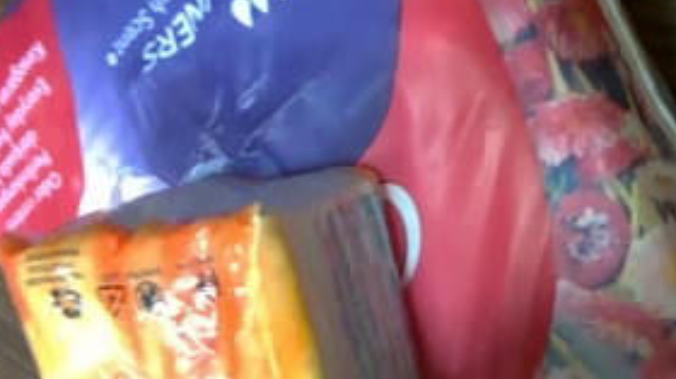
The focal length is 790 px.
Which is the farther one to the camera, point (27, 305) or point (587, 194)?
point (27, 305)

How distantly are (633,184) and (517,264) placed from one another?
17mm

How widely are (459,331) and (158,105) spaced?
56 millimetres

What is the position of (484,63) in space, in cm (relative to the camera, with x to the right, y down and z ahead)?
(1.8, -1.5, 9.5)

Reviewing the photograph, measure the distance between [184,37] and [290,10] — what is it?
20 mm

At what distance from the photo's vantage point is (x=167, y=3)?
4.77 inches

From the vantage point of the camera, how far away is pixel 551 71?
0.094 m

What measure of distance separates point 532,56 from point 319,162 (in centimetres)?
3.2

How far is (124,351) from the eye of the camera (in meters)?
0.108

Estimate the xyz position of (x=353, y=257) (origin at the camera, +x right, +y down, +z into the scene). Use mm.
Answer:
(2, 9, 100)

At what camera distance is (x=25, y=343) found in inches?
10.93

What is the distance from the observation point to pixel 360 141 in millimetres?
105

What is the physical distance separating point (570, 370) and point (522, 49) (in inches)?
1.59

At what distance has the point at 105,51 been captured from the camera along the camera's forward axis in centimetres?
13.0

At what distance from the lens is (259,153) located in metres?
0.114

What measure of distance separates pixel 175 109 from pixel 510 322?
5.8 centimetres

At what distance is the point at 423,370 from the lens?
0.107 m

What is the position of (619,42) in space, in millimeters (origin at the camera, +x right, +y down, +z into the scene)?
(39, -21, 106)

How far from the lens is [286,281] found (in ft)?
0.304
